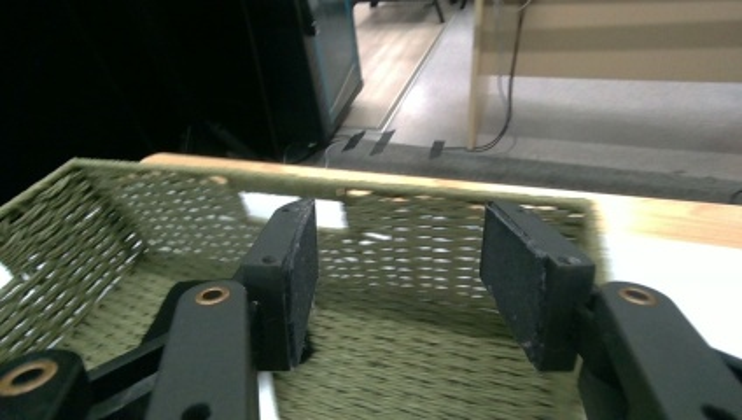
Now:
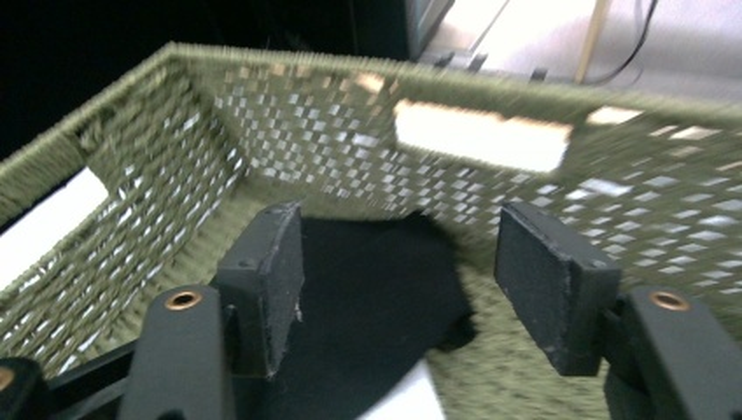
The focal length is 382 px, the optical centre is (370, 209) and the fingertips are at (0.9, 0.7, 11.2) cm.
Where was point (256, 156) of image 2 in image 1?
[152, 236]
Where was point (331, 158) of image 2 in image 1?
[208, 234]
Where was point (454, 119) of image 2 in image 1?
[277, 200]
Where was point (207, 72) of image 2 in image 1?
[103, 176]
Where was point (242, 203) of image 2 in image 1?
[140, 277]
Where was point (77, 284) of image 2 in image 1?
out of view
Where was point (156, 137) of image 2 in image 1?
[59, 228]
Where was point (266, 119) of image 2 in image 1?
[155, 208]
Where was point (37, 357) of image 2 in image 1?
out of view
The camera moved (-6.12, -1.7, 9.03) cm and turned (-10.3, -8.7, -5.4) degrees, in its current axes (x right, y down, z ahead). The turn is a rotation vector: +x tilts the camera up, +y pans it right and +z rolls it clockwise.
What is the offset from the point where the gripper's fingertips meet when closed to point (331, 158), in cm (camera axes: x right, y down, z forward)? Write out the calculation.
Match in image 1: (208, 234)
Lens distortion: small
With the camera's turn undone = (208, 234) rotated by (10.3, 8.7, 5.4) degrees = (273, 153)
Parallax in x = 273 - 331 = -58 px
Pixels from centre = 273 - 370 = -97 px
Depth = (focal length * move right - pixels from centre * move ahead) / parallax = (382 * (-6.12) - (-97) * 9.03) / (-58) = (-2337.84 - (-875.91)) / (-58) = -1461.93 / (-58) = 25.2 cm
Right of the camera = (x - centre x) * depth / focal length = (331 - 370) * 25.2 / 382 = -2.6 cm
Down from the camera = (y - centre y) * depth / focal length = (158 - 209) * 25.2 / 382 = -3.4 cm
Offset = (right, down, depth) - fingertips = (-2.6, -3.4, 25.2) - (0.9, 0.7, 11.2) = (-3.5, -4.1, 14.0) cm
Between the fingers? no
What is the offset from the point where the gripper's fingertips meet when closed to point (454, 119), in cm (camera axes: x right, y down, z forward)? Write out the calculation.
Match in image 1: (277, 200)
Lens distortion: small
With the camera's turn undone = (277, 200) rotated by (10.3, 8.7, 5.4) degrees = (340, 125)
Parallax in x = 340 - 454 = -114 px
Pixels from centre = 340 - 370 = -30 px
Depth = (focal length * move right - pixels from centre * move ahead) / parallax = (382 * (-6.12) - (-30) * 9.03) / (-114) = (-2337.84 - (-270.9)) / (-114) = -2066.94 / (-114) = 18.1 cm
Right of the camera = (x - centre x) * depth / focal length = (454 - 370) * 18.1 / 382 = 4.0 cm
Down from the camera = (y - centre y) * depth / focal length = (119 - 209) * 18.1 / 382 = -4.3 cm
Offset = (right, down, depth) - fingertips = (4.0, -4.3, 18.1) - (0.9, 0.7, 11.2) = (3.1, -5.0, 6.9) cm
Between the fingers? no
